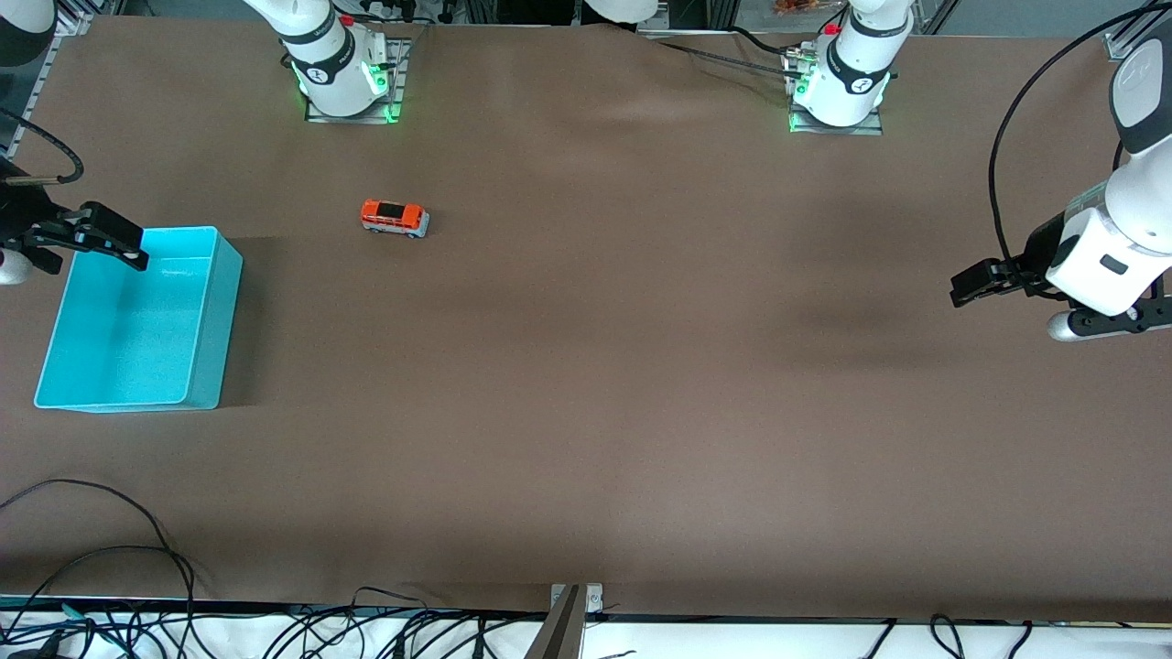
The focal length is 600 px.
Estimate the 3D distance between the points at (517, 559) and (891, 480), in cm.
64.6
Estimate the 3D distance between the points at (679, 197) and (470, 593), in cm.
81.7
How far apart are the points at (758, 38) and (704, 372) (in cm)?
76.0
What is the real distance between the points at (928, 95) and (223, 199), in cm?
147.4
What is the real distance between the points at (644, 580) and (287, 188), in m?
1.008
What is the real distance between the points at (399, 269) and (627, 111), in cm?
56.8
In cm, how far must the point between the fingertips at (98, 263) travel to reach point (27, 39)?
29.0
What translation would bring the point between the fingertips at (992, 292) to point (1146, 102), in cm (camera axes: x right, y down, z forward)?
-5.5, -13.1, -25.6
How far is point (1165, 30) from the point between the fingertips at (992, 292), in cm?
32.2
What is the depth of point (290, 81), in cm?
126.1
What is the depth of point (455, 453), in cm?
103.3
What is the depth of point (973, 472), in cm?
102.3
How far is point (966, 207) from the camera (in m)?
1.186
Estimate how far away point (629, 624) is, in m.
0.951
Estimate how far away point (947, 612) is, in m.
0.955
